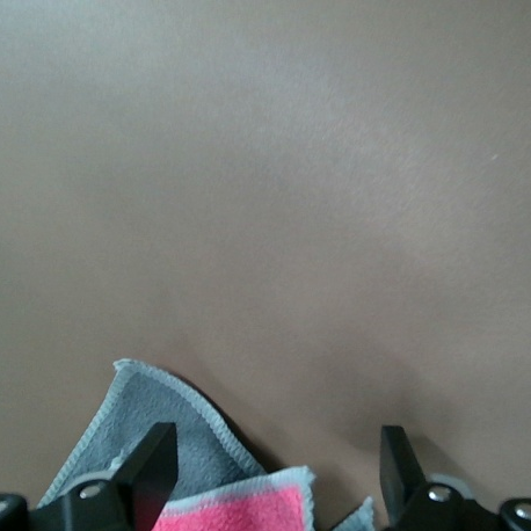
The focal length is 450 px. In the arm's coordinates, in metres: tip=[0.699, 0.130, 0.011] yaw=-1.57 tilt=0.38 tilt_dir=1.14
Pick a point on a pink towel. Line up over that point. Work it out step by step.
Pink towel: at (260, 515)
Spot straight below the gripper: (292, 434)
Offset right in the image ≈ -0.005 m
Offset up in the image ≈ -0.023 m
Image right, in the arm's axes = (cos(yaw), sin(yaw)) = (cos(-1.57), sin(-1.57)) = (0.001, -1.000)
Image up, in the arm's axes = (-sin(yaw), cos(yaw)) = (1.000, 0.001)
Move = offset right * image right + offset up * image up = -0.005 * (0.001, -1.000) + (-0.023) * (1.000, 0.001) = (-0.023, 0.005) m
New position = tip + move = (0.699, 0.130) + (-0.023, 0.005) = (0.676, 0.135) m
Length of the move = sqrt((-0.023)^2 + 0.005^2) = 0.024 m
Lined up already (within 0.02 m)? 0.024 >= 0.02, so no
